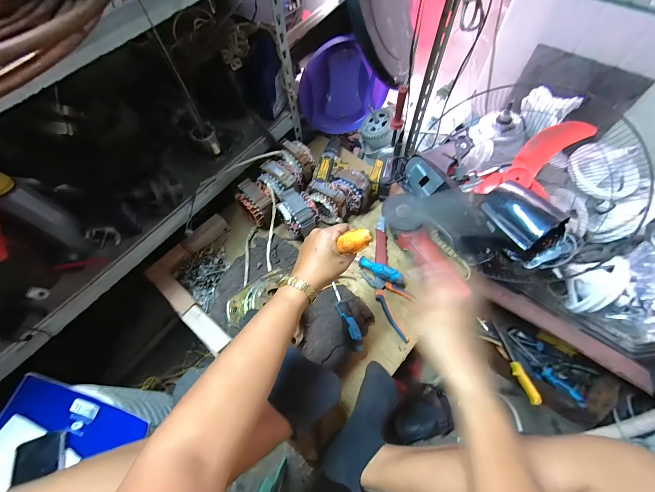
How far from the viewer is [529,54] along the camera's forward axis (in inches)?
35.65

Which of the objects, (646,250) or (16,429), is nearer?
(16,429)

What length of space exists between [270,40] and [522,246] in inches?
28.05

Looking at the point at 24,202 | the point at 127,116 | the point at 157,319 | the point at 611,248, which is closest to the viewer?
the point at 24,202

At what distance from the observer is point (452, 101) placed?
0.94 meters

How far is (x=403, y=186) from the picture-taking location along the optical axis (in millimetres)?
762

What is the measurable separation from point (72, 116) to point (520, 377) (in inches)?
47.71

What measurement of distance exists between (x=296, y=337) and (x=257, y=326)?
0.27 metres

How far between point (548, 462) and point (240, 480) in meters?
0.80

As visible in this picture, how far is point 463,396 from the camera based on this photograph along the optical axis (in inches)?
10.48

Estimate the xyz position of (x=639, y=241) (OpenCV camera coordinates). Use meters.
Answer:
(0.721, -0.011, 0.664)

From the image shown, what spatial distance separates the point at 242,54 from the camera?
2.139ft

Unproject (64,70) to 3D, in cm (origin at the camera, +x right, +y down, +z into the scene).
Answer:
(-35.8, -23.8, 39.1)

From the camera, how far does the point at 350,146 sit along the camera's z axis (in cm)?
104.7

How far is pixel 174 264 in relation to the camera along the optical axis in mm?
714

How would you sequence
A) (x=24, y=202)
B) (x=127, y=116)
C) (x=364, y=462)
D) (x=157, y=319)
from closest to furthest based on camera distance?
(x=364, y=462)
(x=24, y=202)
(x=127, y=116)
(x=157, y=319)

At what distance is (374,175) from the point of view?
752 mm

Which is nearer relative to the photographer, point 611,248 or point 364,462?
point 364,462

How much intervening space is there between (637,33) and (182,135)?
120.4 centimetres

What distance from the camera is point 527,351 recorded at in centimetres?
81.4

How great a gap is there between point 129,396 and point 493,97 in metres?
1.31

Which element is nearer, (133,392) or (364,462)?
(364,462)

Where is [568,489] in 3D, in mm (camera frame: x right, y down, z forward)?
(245, 247, 292)
